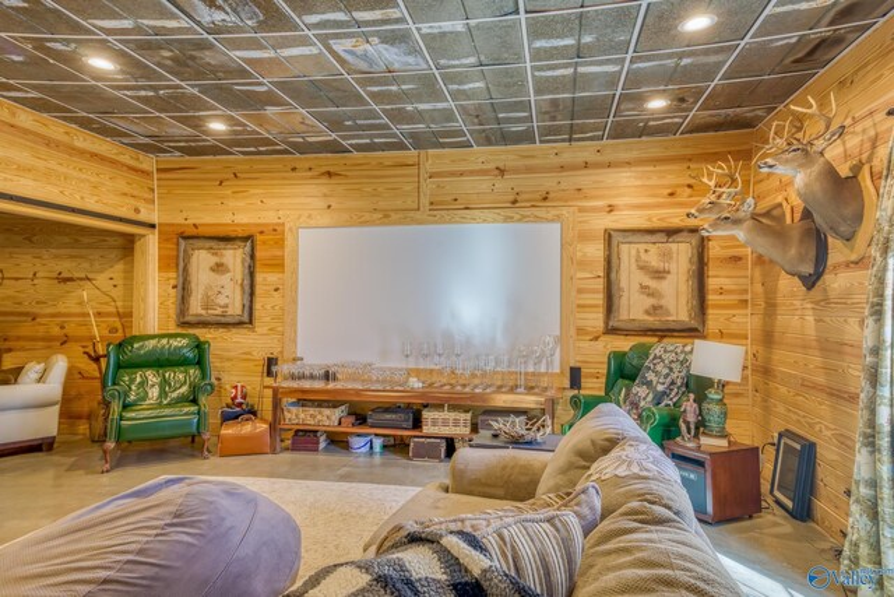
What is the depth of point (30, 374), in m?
4.55
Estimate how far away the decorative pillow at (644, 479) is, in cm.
124.1
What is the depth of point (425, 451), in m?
4.30
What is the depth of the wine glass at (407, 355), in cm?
474.2
